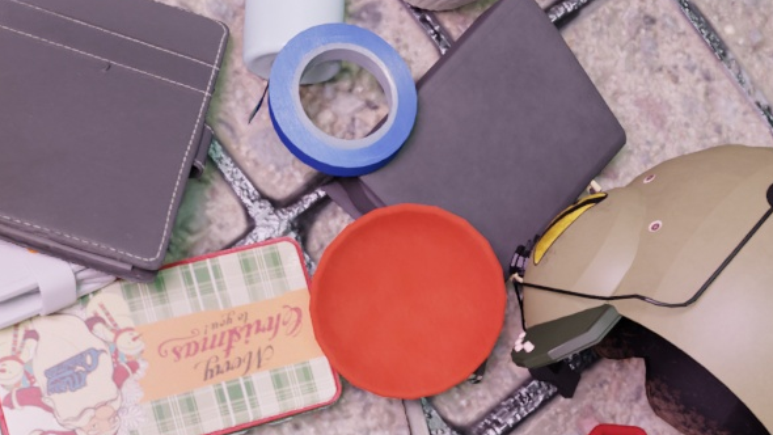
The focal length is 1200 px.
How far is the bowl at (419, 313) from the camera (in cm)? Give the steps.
Opposite edges: (308, 302), (506, 301)
Actual size ≈ 12.4 cm
Size in the image = sqrt((506 - 308)^2 + (302 - 301)^2) = 198 px
Depth = focal length * actual size / size in the image = 1200 * 12.4 / 198 = 75.2 cm
